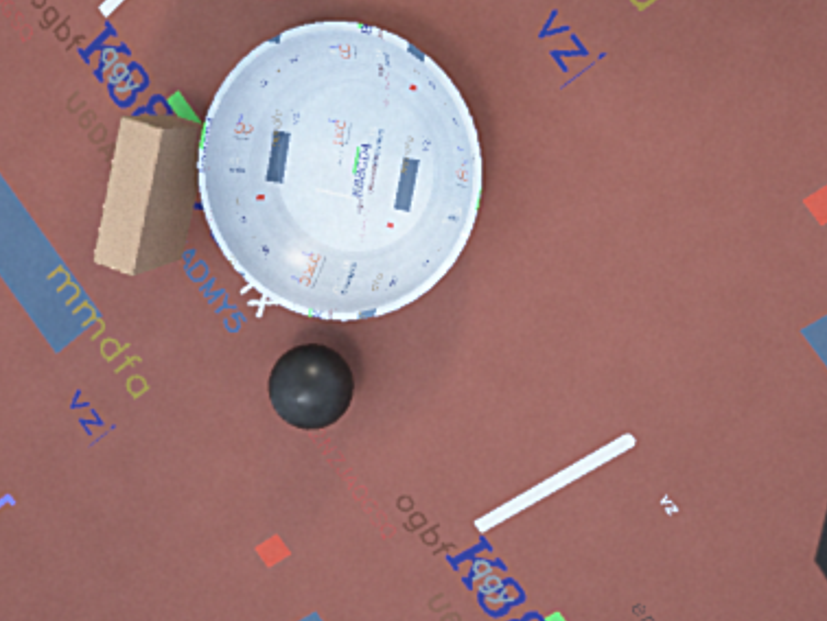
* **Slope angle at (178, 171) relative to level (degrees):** 90
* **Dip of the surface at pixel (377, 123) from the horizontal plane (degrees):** 0
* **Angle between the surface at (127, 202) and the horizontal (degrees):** 0
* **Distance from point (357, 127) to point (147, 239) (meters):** 0.11
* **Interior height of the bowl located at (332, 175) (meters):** 0.03
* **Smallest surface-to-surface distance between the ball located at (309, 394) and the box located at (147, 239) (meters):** 0.08
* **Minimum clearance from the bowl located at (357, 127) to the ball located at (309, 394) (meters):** 0.02
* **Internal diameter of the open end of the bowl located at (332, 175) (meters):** 0.13
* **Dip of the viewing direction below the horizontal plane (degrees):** 72
